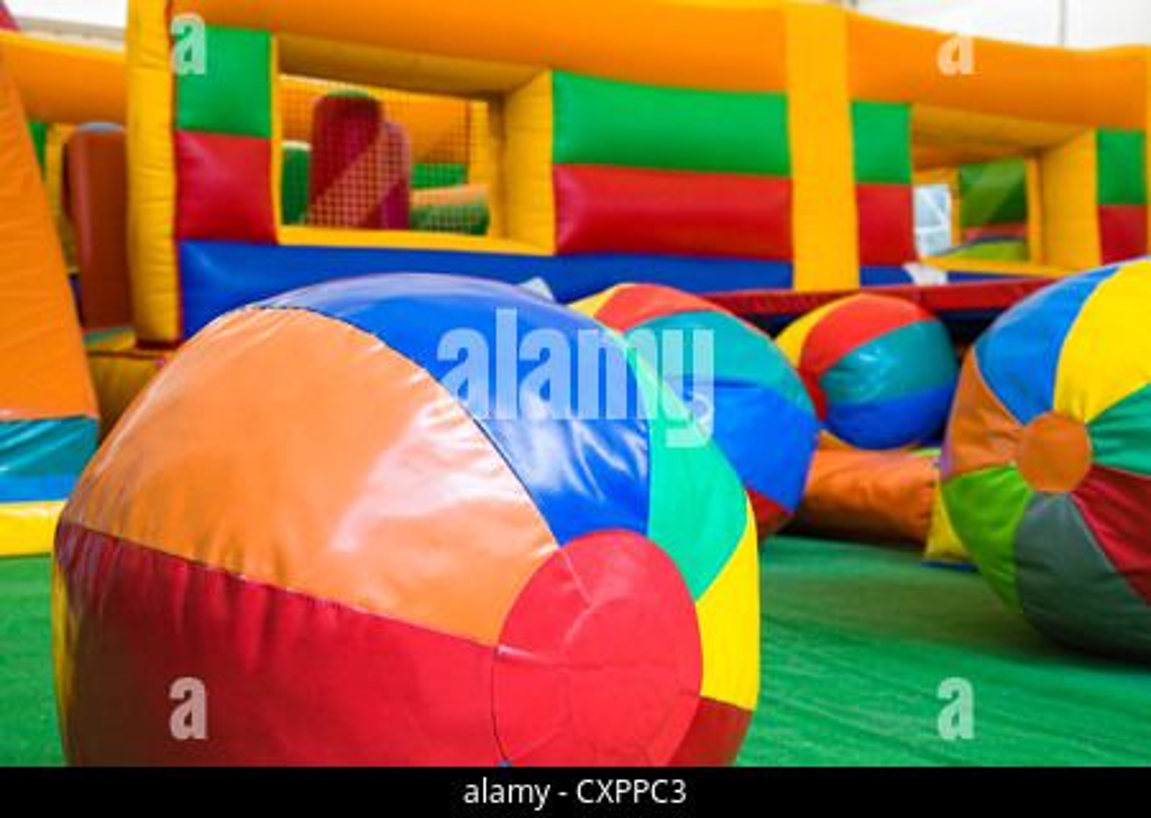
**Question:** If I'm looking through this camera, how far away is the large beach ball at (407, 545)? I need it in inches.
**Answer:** I'd say 74.8 in.

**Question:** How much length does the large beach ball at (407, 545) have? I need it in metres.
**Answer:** 0.730 m.

